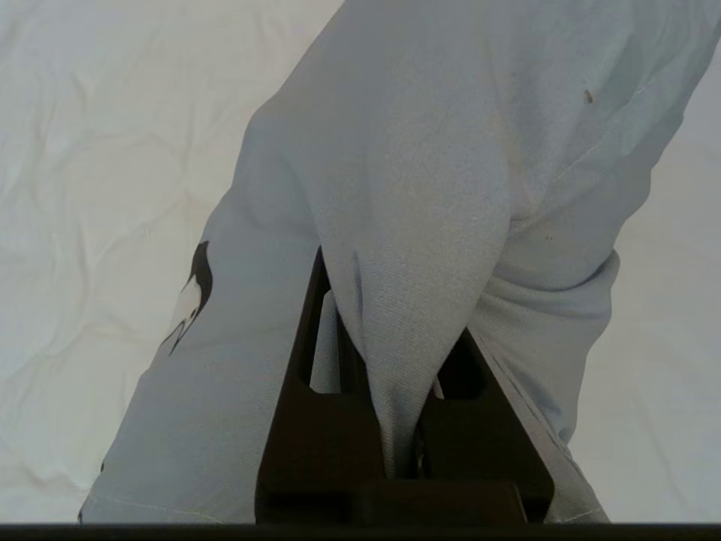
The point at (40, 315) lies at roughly 23.7 in from the camera.
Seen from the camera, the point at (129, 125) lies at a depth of 26.1 in.
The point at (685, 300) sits 19.3 in from the camera.
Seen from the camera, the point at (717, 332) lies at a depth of 18.9 in.
